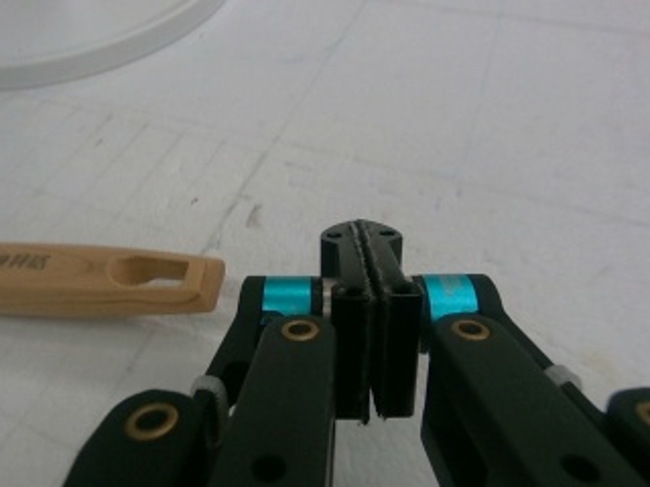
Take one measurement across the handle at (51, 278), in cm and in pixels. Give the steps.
Actual size ≈ 2.1 cm
Endpoints: (50, 317), (53, 246)
Size in the image = sqrt((53 - 50)^2 + (317 - 246)^2) = 71 px
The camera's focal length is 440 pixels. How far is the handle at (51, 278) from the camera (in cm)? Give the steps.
Distance = focal length * actual size / size in the image = 440 * 2.1 / 71 = 13.0 cm
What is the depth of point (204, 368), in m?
0.127
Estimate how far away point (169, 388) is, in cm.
12.4
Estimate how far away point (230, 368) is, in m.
0.070
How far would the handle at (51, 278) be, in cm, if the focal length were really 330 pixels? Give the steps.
Distance = focal length * actual size / size in the image = 330 * 2.1 / 71 = 9.8 cm
